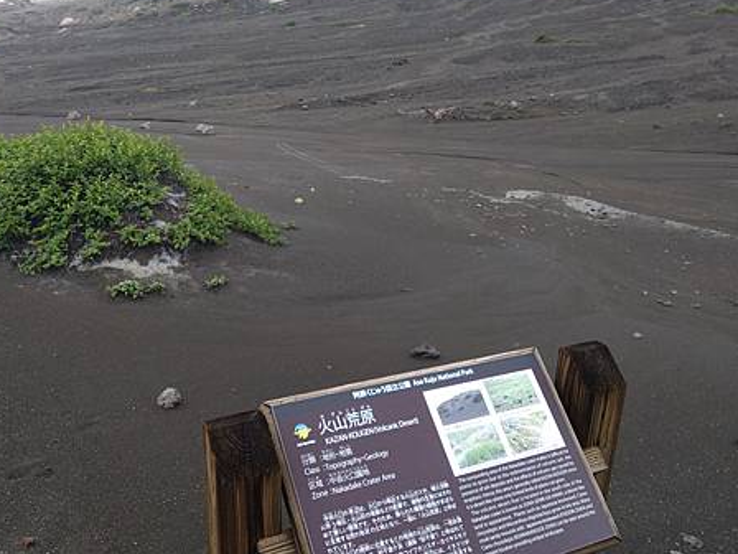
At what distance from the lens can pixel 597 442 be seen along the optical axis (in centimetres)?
297

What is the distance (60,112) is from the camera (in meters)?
21.8

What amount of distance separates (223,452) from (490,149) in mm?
14970

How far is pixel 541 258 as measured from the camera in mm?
9034

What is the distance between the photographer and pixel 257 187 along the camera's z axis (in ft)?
38.9

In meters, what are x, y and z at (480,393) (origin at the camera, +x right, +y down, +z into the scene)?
(0.43, 0.45, 2.72)

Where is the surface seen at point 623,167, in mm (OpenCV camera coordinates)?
(5389, -2327, 14811)

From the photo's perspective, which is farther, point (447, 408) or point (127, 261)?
point (127, 261)

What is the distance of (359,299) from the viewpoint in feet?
24.9

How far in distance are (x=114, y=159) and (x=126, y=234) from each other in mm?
1261

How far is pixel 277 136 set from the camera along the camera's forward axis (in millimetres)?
17726

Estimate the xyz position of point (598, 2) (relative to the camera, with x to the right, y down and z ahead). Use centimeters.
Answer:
(1140, -1364, 3452)

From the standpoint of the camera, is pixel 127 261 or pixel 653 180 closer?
pixel 127 261

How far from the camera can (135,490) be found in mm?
4446

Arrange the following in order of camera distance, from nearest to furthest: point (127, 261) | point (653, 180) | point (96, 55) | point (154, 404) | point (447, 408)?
1. point (447, 408)
2. point (154, 404)
3. point (127, 261)
4. point (653, 180)
5. point (96, 55)

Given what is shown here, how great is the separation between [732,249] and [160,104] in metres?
18.0

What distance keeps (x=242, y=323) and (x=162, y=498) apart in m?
2.58

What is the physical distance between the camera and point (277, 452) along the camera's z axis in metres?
2.30

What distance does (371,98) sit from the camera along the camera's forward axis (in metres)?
21.3

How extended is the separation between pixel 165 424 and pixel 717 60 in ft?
75.0

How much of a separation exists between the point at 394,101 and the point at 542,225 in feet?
37.9

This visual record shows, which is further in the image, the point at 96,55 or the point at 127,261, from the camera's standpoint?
the point at 96,55

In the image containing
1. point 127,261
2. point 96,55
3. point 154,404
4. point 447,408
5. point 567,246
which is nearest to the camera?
point 447,408
